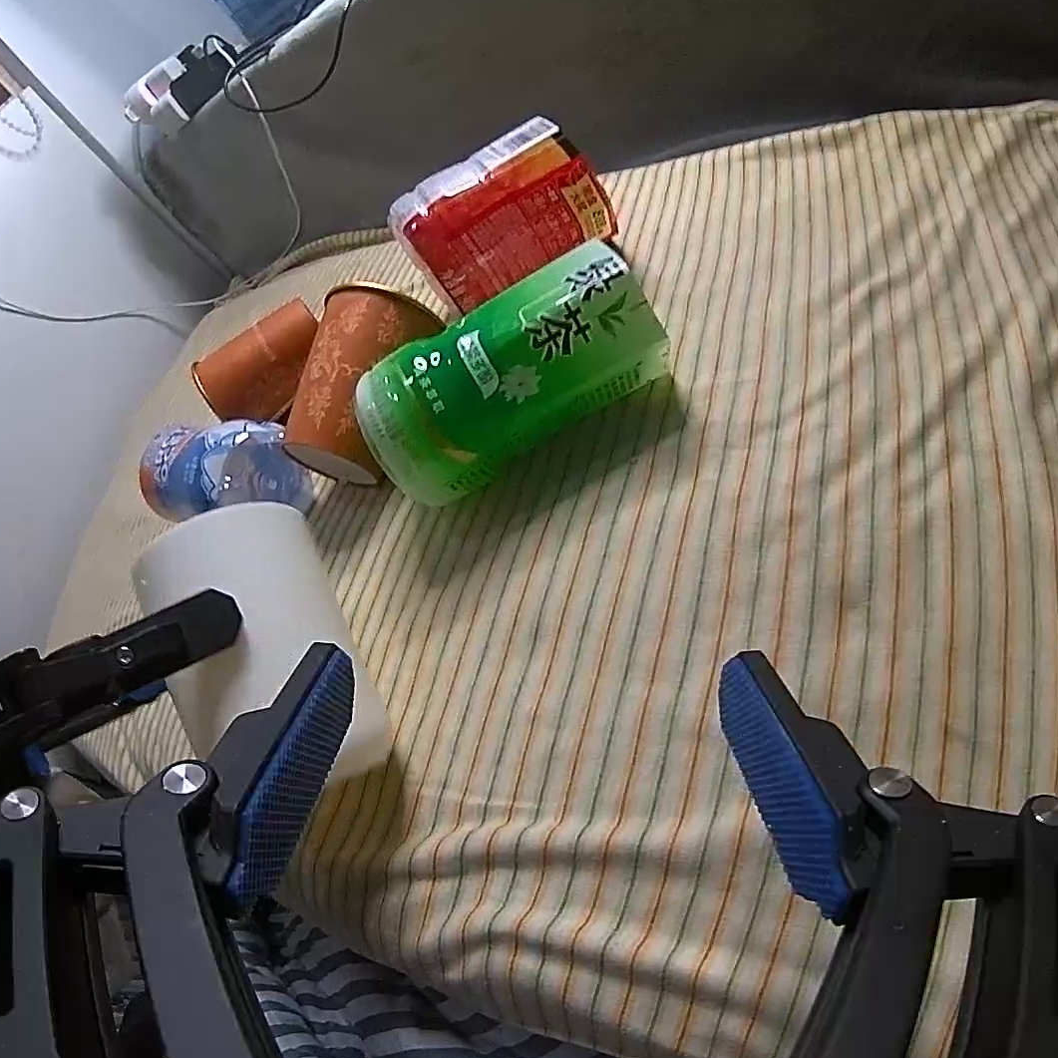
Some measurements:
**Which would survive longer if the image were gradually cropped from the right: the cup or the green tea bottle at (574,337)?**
The cup.

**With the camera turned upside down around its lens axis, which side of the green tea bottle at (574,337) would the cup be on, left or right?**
Right.

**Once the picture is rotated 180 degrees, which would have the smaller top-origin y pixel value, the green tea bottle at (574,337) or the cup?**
The cup.

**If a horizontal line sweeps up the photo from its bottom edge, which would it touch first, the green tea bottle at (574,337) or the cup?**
The cup.

